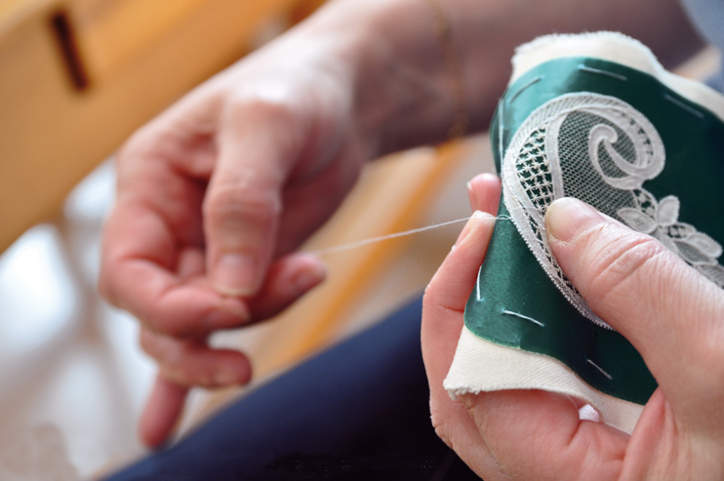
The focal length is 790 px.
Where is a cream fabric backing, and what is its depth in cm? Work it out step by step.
Pixel: (529, 375)
Endpoints: (455, 355), (640, 412)
Span in pixels = √((640 − 455)² + (412 − 355)²) = 194 px
Actual span ≈ 5.2 cm
Distance = focal length × actual span ÷ span in pixels = 790 × 5.2 ÷ 194 = 21.2 cm
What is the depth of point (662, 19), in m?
0.306
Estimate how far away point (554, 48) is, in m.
0.252
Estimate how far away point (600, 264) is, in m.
0.214
